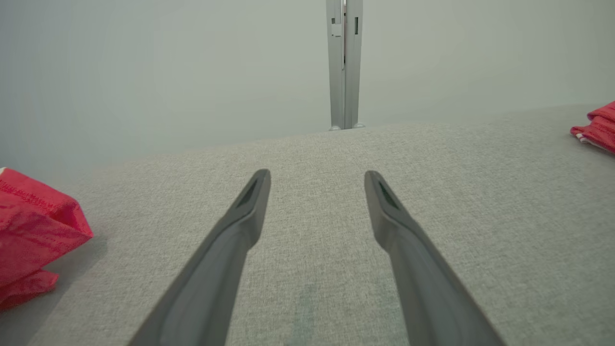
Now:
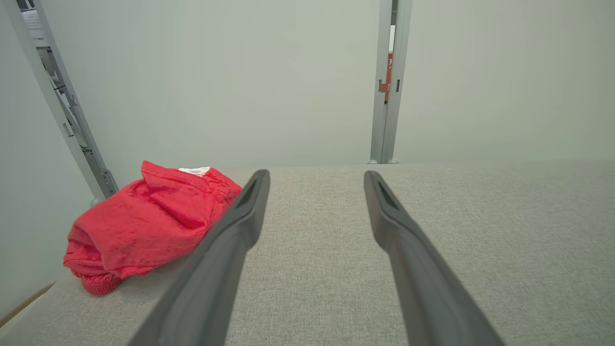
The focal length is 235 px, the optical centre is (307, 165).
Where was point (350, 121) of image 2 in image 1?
[302, 77]
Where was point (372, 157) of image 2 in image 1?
[333, 122]
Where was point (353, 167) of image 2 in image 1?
[296, 139]
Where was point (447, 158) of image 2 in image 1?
[420, 116]
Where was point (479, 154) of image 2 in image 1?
[456, 107]
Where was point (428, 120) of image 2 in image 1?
[397, 70]
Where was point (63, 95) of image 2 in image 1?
out of view
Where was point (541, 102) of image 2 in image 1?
[525, 39]
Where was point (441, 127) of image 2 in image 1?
[412, 78]
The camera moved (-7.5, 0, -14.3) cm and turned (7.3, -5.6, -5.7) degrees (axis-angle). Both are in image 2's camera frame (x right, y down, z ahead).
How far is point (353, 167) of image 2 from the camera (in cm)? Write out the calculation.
In image 1: (296, 139)
Lens distortion: small
Without the rotation = (296, 139) rotated by (-7.3, 5.6, 5.7) degrees = (320, 169)
Shift in x = 320 - 353 = -33 px
Pixels from centre = 320 - 307 = 13 px
Depth = (focal length * move right - pixels from centre * move ahead) / shift = (235 * (-7.5) - 13 * (-14.3)) / (-33) = (-1762.5 - (-185.9)) / (-33) = -1576.6 / (-33) = 47.8 cm
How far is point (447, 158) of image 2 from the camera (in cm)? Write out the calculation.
In image 1: (420, 116)
Lens distortion: small
Without the rotation = (420, 116) rotated by (-7.3, 5.6, 5.7) degrees = (451, 158)
Shift in x = 451 - 447 = 4 px, too small to triangulate
Estimated depth: about 79.2 cm
